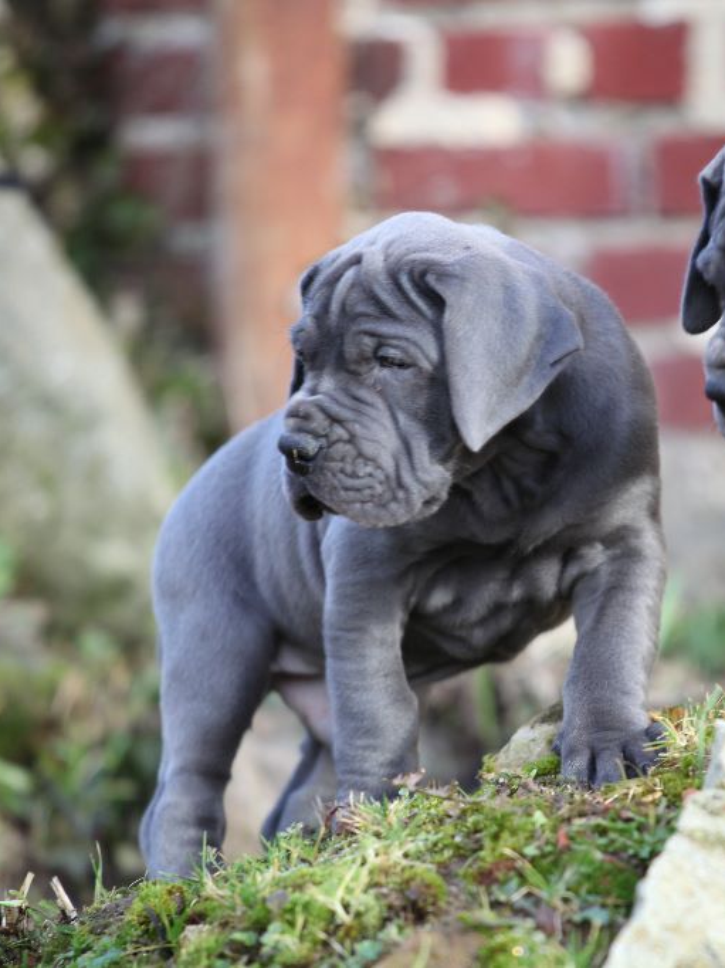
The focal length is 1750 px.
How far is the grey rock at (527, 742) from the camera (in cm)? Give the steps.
Edge pixels: (492, 764), (561, 720)
Actual size ≈ 18.7 cm
Apparent size = √((561 - 492)² + (764 - 720)²) = 82 px
Depth = focal length × actual size / apparent size = 1750 × 18.7 / 82 = 399.1 cm
